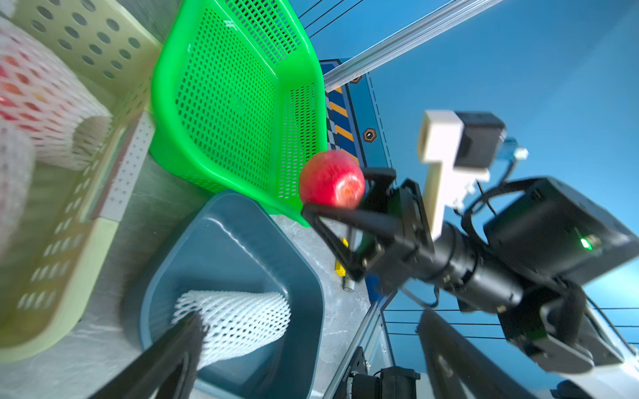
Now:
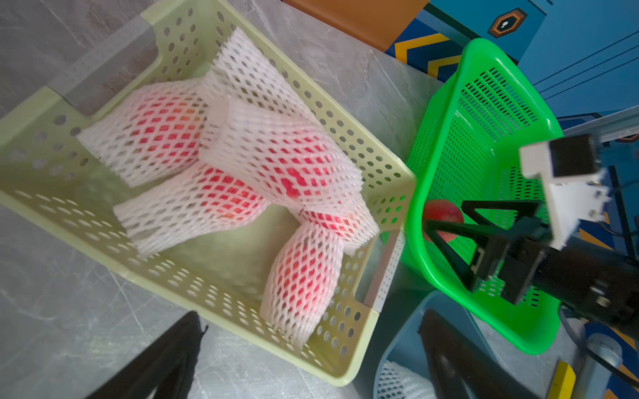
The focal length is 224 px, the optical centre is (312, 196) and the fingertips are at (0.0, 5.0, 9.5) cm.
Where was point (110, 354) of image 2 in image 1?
out of view
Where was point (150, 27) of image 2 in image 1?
out of view
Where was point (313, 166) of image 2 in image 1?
out of view
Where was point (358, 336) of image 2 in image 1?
[72, 266]
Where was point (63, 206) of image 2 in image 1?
out of view
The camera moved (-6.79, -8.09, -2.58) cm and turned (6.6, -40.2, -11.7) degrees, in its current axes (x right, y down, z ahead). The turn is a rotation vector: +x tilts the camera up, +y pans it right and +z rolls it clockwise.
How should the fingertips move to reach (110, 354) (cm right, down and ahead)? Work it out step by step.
In image 1: out of view, so can't triangulate
Estimated depth ~ 19.4 cm
Right of the camera ~ -17.6 cm
Down from the camera ~ 12.9 cm
From the fingertips = (right, down, depth) - fingertips = (-17.6, 12.9, 19.4) - (0.0, 5.0, 9.5) = (-17.6, 7.9, 9.9) cm
Between the fingers? no
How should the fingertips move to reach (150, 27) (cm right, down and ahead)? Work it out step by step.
In image 1: out of view, so can't triangulate
Estimated depth ~ 17.4 cm
Right of the camera ~ -12.6 cm
Down from the camera ~ -12.4 cm
From the fingertips = (right, down, depth) - fingertips = (-12.6, -12.4, 17.4) - (0.0, 5.0, 9.5) = (-12.6, -17.4, 7.9) cm
Between the fingers? no
